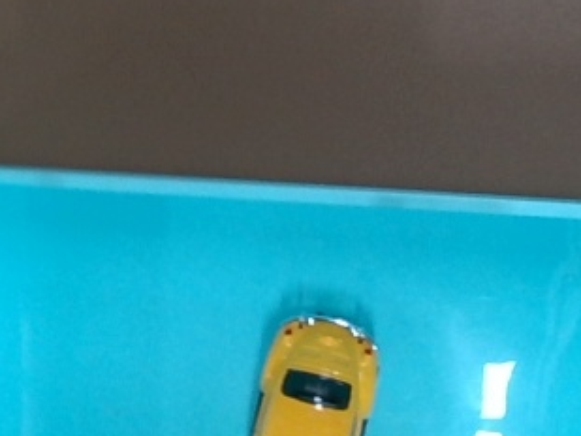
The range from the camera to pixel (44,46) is 12.1in.
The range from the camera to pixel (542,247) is 11.5in.
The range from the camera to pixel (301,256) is 12.1in.
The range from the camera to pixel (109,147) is 12.2in.
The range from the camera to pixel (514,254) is 11.6in.
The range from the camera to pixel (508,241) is 11.6in.
